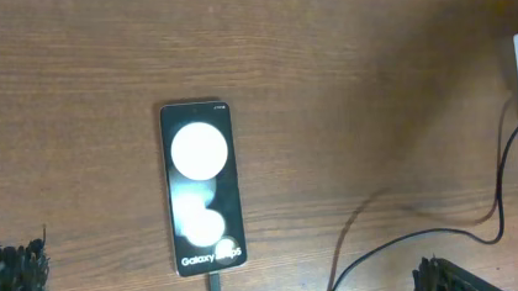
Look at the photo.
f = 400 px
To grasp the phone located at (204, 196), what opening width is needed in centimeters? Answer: 6.9 cm
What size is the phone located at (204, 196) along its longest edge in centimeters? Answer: 16.4 cm
